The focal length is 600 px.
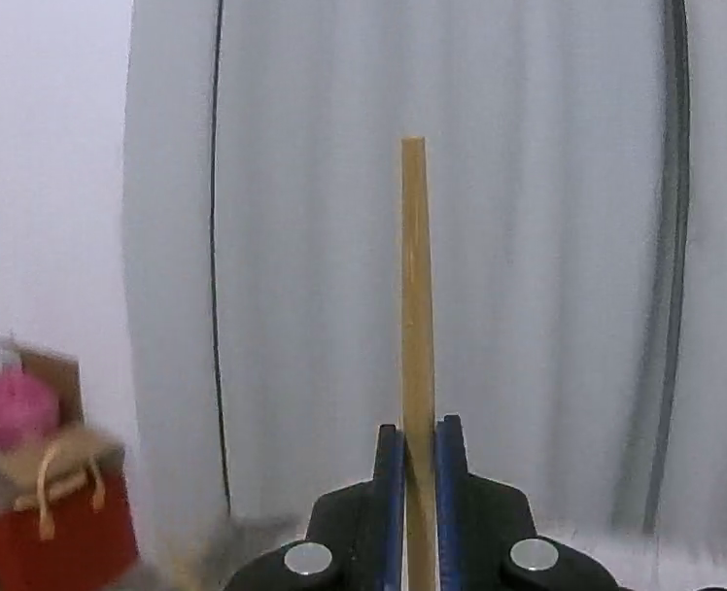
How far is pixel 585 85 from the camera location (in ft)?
3.224

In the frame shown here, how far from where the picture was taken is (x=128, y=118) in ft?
3.588

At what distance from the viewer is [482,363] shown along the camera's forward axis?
1.156 meters

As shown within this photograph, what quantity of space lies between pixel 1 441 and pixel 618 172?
52.94 inches

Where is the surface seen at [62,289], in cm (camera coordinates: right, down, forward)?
(-67.5, -1.4, 122.1)

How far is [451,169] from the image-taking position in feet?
3.722

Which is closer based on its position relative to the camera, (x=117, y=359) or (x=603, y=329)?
(x=603, y=329)

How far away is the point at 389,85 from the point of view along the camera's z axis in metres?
1.164

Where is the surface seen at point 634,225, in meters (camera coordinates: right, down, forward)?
(0.483, -0.126, 0.990)

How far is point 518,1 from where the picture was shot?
3.320ft

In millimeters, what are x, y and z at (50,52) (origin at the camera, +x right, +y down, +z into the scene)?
(-718, -543, 1139)

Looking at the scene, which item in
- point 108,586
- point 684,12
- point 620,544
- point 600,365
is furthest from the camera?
point 108,586

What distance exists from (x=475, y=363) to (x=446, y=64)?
59.4cm

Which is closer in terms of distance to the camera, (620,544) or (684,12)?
(620,544)

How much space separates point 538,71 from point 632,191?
277mm

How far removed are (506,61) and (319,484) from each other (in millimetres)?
1032

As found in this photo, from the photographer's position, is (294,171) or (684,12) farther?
(294,171)

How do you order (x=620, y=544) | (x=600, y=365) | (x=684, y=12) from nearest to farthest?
(x=620, y=544)
(x=684, y=12)
(x=600, y=365)

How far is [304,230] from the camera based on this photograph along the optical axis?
4.243 feet

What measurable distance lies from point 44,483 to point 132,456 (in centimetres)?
25.1

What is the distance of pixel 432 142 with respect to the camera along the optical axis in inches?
45.04

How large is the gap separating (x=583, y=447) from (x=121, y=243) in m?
0.995

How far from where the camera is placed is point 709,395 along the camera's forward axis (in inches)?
35.22
